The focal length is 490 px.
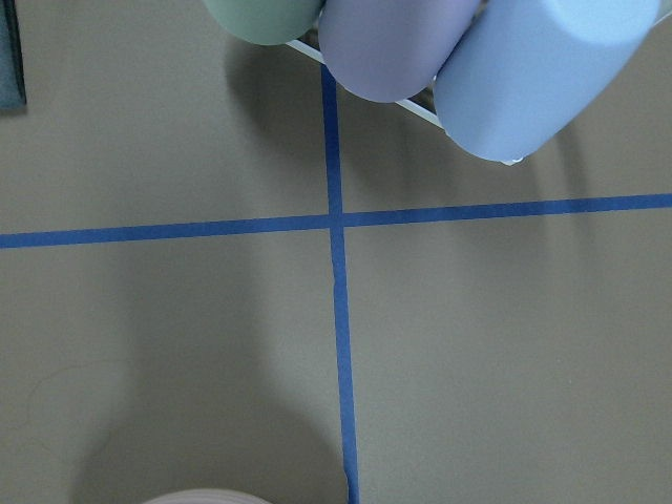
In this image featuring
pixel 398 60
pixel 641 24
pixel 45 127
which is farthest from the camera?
pixel 45 127

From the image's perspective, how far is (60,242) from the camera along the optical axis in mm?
347

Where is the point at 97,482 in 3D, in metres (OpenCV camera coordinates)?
(-0.173, 0.167, 0.348)

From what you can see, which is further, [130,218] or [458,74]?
[130,218]

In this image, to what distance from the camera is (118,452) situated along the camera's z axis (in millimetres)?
348

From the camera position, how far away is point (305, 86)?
35.0cm

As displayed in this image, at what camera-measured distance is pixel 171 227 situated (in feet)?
1.144

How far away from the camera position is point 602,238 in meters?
0.353

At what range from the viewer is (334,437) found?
35.1 centimetres

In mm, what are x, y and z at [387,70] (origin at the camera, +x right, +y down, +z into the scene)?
(27, -97, 262)

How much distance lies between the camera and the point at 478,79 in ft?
0.803

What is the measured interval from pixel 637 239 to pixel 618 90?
110mm

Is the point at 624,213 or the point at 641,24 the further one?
the point at 624,213

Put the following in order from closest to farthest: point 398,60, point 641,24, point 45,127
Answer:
point 641,24
point 398,60
point 45,127

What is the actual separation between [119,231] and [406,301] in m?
0.213

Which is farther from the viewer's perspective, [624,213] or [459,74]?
[624,213]

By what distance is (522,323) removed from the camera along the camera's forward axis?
353mm

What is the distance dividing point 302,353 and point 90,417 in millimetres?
159

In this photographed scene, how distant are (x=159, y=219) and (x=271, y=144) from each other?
97mm

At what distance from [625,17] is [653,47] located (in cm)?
20.7

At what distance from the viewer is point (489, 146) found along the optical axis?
27.2 cm

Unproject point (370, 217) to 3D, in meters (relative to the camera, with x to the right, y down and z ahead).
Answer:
(0.024, -0.024, 0.351)

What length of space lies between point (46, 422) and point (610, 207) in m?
0.436
